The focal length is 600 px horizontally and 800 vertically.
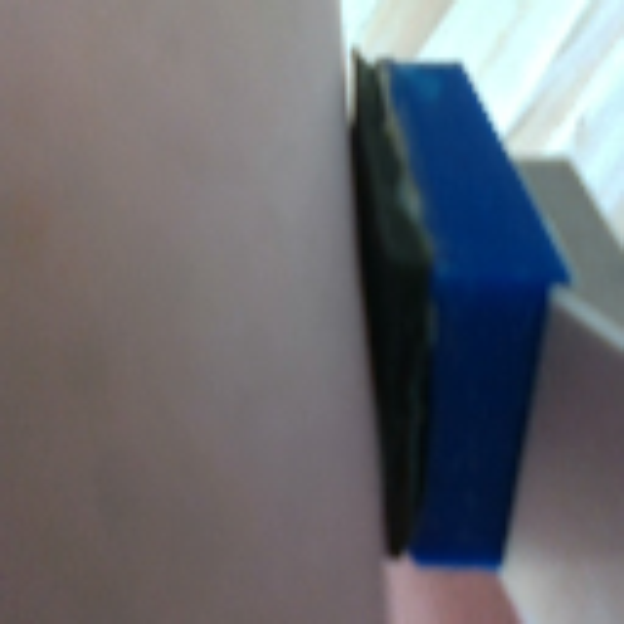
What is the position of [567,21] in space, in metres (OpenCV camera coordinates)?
(0.161, -0.136, 0.383)

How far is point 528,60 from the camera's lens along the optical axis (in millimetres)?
381

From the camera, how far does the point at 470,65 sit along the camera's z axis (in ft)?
1.21

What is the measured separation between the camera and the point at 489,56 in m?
0.37

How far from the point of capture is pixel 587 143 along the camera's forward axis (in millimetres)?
409

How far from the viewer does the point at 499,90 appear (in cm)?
37.9

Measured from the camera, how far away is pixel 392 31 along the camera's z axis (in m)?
0.35

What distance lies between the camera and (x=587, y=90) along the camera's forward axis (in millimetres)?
400

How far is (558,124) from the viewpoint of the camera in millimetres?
398

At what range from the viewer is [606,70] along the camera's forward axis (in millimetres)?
401
